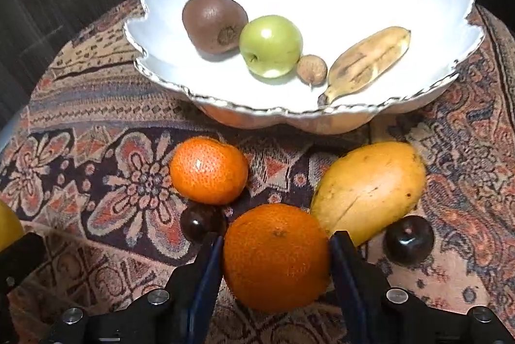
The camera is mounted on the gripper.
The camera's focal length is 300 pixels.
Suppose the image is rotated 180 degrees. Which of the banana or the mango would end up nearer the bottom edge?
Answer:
The banana
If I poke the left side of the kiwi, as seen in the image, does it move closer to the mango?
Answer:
Yes
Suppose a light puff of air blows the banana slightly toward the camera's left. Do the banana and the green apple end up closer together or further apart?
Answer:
Closer together
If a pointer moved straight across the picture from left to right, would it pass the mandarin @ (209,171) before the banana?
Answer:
Yes
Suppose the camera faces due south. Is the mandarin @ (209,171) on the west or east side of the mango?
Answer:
East
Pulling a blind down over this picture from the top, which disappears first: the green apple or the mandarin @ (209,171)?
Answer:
The green apple
